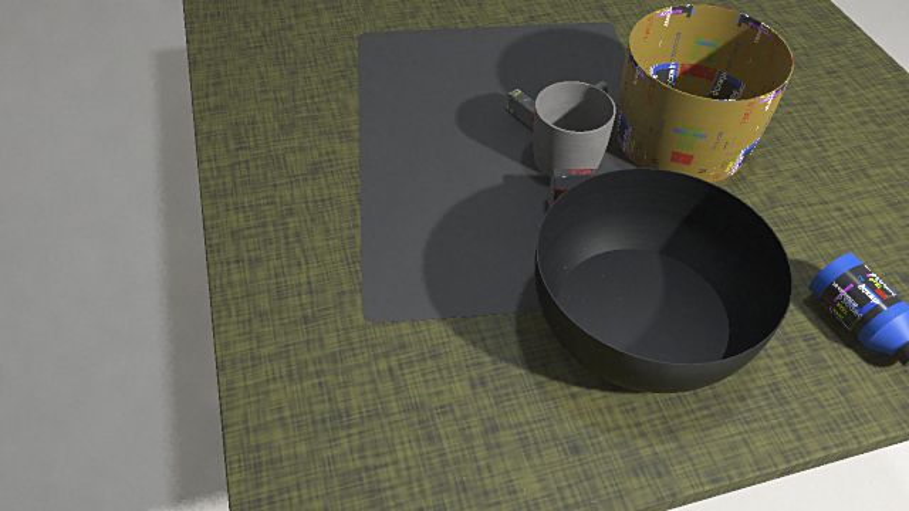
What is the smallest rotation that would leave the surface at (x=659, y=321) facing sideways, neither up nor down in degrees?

90°

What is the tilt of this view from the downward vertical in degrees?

39°

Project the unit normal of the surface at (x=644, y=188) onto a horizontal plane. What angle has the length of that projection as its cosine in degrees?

5°

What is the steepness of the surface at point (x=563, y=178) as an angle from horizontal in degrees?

1°

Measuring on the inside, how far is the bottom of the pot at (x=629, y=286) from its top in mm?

91 mm

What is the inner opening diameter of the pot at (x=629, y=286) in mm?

224 mm

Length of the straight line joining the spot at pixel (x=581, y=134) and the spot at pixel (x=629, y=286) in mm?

170 mm

